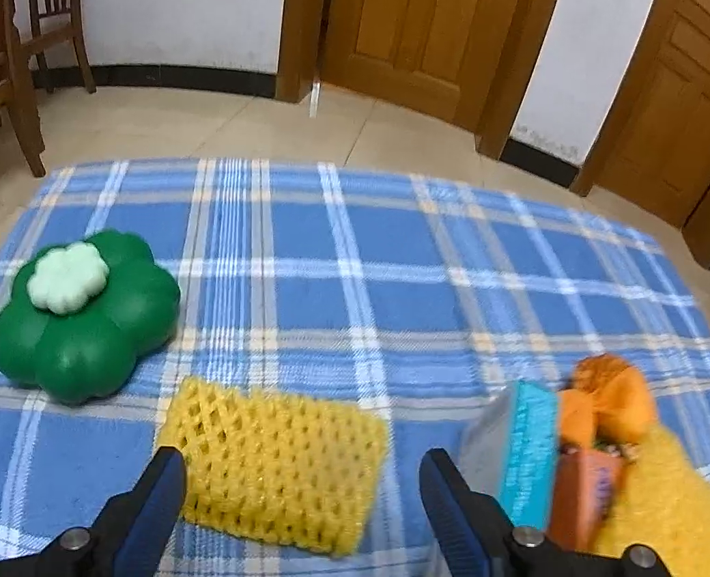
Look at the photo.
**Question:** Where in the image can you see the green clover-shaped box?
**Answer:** (x=83, y=317)

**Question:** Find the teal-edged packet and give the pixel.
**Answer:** (x=525, y=453)

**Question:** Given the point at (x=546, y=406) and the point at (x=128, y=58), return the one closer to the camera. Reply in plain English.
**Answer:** Of the two, the point at (x=546, y=406) and the point at (x=128, y=58), the one nearest the camera is the point at (x=546, y=406).

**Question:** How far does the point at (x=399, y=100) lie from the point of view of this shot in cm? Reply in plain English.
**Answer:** The depth of the point at (x=399, y=100) is 184.2 centimetres.

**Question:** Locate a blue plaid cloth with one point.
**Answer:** (x=313, y=275)

